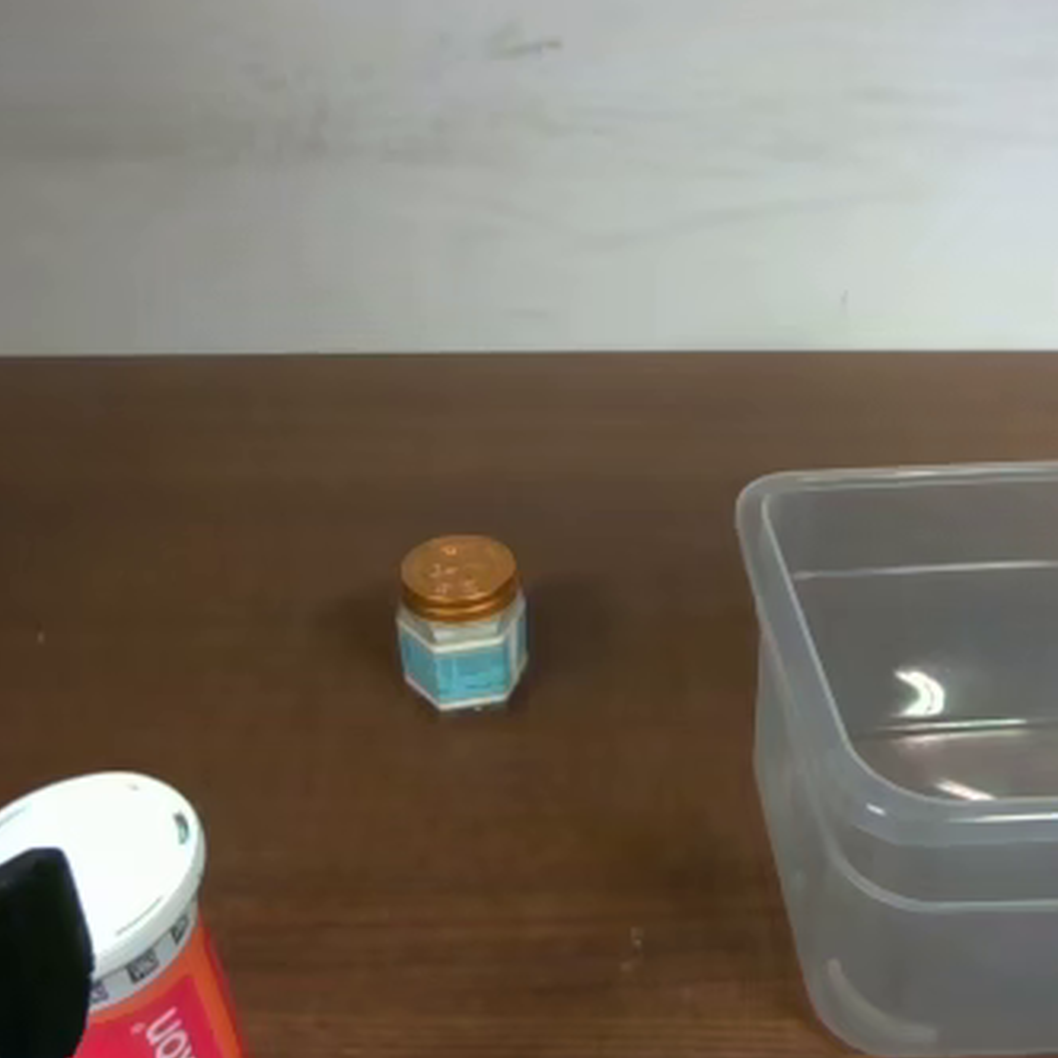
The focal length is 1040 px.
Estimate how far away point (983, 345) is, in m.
0.616
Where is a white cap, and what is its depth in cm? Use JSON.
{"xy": [116, 817], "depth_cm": 16.3}
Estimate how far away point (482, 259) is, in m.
0.590
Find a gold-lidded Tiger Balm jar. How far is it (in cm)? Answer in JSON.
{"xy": [460, 626], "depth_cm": 34.0}
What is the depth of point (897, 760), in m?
0.337
